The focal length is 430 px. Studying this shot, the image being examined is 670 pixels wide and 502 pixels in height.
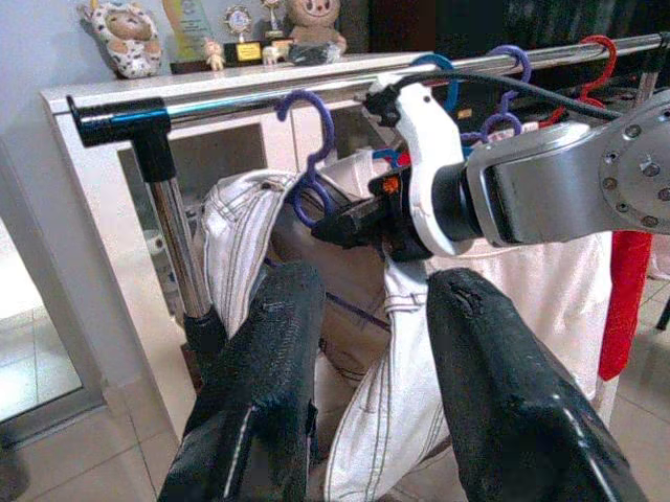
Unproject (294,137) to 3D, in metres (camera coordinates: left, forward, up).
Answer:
(0.087, 0.806, 0.214)

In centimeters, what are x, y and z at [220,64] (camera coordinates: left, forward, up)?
(25.5, 89.9, 39.6)

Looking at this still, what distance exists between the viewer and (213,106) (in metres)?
0.256

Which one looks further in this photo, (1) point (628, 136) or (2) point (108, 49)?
(2) point (108, 49)

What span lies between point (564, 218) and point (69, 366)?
132.1 centimetres

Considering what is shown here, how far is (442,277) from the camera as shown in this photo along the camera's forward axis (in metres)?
0.095

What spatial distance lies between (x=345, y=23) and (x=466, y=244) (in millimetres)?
1080

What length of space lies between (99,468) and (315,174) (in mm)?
1109

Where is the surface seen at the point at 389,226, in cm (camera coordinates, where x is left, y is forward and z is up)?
(-3.1, 26.6, 1.5)

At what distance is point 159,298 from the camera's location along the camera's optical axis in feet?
2.533

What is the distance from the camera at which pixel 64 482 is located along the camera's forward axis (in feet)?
3.340

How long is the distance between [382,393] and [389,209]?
0.114 metres

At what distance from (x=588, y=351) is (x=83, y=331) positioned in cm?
106.5

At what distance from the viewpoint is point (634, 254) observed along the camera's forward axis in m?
0.455

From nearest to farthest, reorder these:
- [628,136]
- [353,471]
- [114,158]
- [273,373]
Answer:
1. [273,373]
2. [628,136]
3. [353,471]
4. [114,158]

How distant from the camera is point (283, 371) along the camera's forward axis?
64 millimetres

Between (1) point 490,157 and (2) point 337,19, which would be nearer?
(1) point 490,157

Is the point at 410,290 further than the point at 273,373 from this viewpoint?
Yes

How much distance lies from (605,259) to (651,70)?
1.341 feet

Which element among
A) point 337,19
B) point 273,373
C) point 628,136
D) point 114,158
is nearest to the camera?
point 273,373

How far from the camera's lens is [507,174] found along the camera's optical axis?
0.205 metres

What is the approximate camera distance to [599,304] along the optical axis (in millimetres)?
426

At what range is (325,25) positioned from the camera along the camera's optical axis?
3.432 feet
